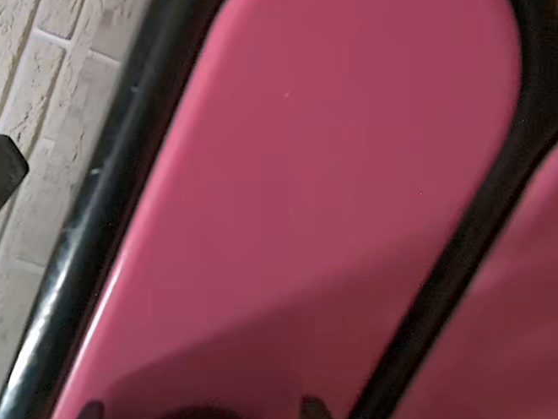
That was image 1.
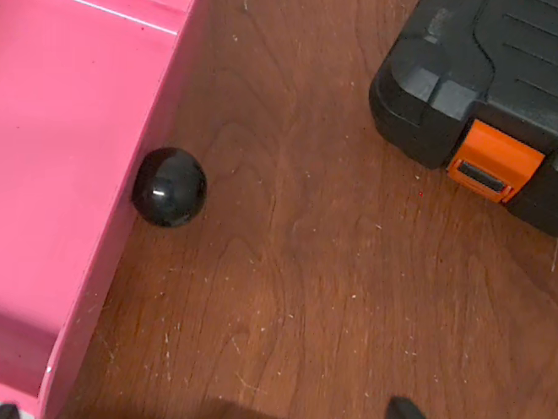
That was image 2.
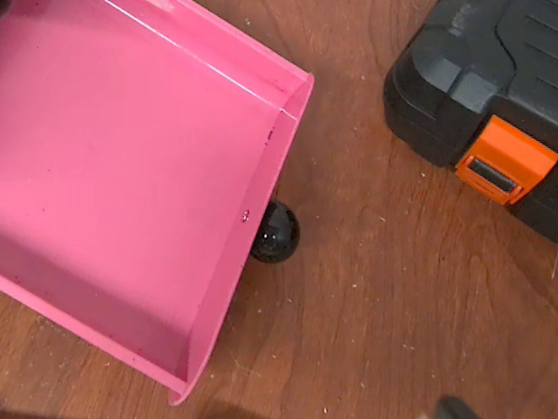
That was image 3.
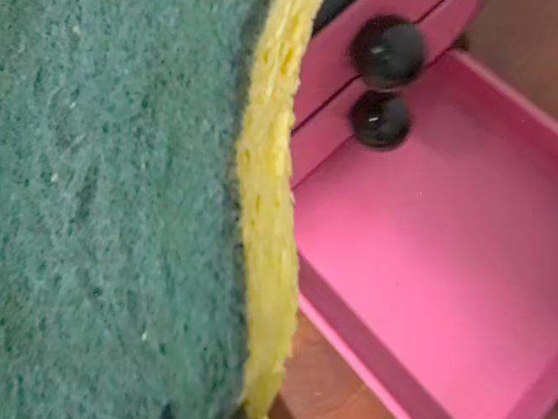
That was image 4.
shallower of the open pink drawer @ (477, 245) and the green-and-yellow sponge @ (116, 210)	the green-and-yellow sponge
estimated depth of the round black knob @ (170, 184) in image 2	23 centimetres
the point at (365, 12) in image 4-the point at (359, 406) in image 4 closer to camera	the point at (365, 12) in image 4
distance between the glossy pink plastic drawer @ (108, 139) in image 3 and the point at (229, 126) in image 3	7 centimetres
